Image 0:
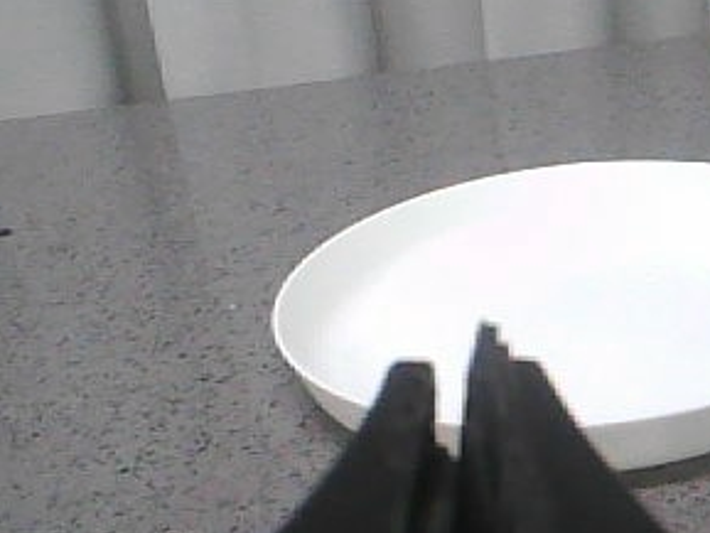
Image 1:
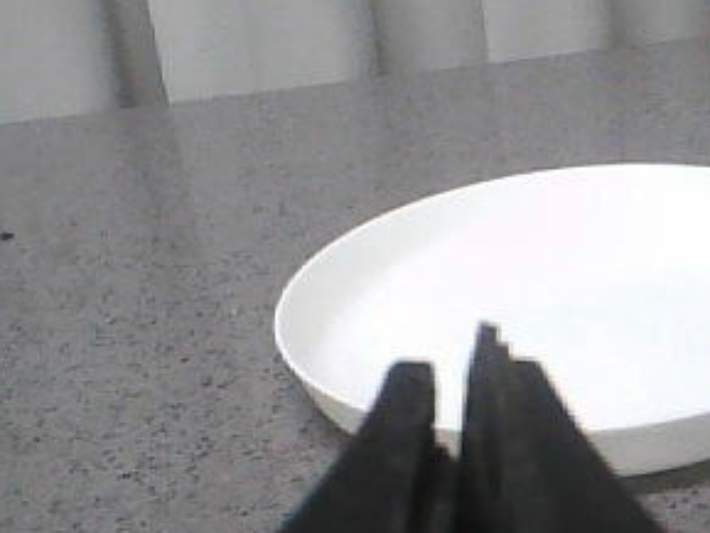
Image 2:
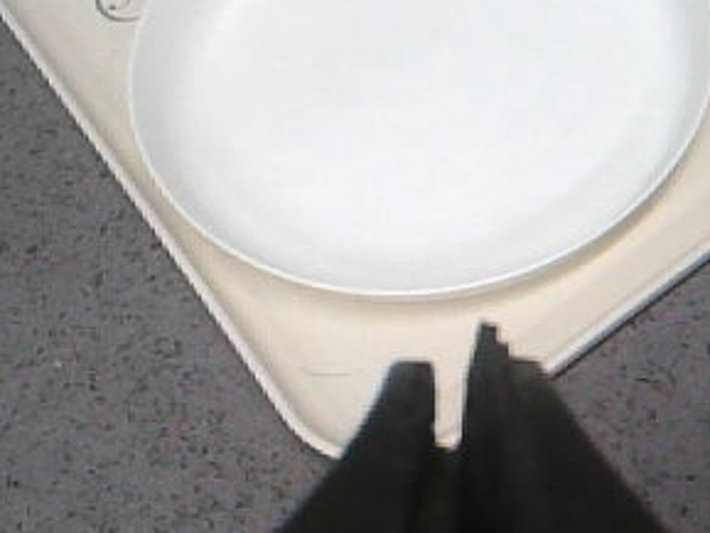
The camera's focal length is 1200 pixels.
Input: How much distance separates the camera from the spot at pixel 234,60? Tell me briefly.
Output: The spot at pixel 234,60 sits about 39.9 cm away.
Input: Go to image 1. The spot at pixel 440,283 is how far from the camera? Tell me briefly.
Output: Around 41.4 cm.
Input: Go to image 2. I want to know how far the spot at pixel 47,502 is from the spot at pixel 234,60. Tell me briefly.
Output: Estimated: 14.9 cm.
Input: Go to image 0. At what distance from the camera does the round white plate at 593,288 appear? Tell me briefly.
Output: The depth is 39.2 cm.
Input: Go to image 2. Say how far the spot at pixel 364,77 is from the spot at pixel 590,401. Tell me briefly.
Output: The distance is about 13.0 cm.
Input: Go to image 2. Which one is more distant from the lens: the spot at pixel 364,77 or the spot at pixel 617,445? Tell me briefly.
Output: The spot at pixel 364,77 is further away.
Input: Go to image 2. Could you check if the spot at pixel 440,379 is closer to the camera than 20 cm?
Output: No.
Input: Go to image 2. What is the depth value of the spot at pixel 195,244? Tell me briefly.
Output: 36.6 cm from the camera.
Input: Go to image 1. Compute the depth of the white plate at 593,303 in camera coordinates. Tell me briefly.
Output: Approximately 38.6 cm.
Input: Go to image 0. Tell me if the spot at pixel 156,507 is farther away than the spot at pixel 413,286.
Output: No.
